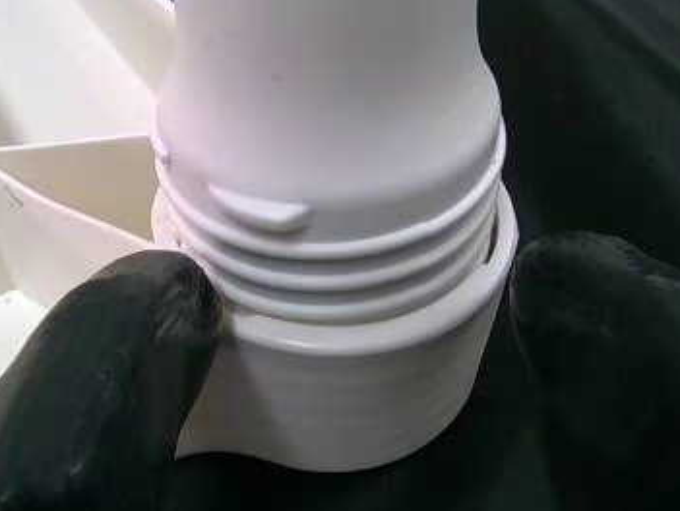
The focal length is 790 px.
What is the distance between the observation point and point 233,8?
76 mm

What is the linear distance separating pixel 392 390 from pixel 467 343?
0.037 ft

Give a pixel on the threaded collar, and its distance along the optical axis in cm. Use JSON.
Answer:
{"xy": [341, 368], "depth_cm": 9.5}

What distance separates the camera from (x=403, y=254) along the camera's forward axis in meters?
0.089

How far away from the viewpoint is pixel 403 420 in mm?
105

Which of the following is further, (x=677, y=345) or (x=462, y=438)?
(x=462, y=438)

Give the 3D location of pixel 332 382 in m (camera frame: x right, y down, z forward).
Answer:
(-0.001, 0.015, 0.097)

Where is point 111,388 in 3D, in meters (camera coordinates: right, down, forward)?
(-0.019, 0.011, 0.064)

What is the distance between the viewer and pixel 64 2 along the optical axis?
0.742ft

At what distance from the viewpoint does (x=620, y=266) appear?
82 millimetres

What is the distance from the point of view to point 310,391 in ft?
0.322

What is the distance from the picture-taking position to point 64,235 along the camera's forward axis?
11.0 centimetres

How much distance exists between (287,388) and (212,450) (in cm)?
2.4

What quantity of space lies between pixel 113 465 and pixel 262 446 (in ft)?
0.158

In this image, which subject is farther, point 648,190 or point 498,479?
point 648,190

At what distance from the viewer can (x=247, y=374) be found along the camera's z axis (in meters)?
0.099

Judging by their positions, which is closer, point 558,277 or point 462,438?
point 558,277

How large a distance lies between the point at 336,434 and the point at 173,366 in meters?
0.033
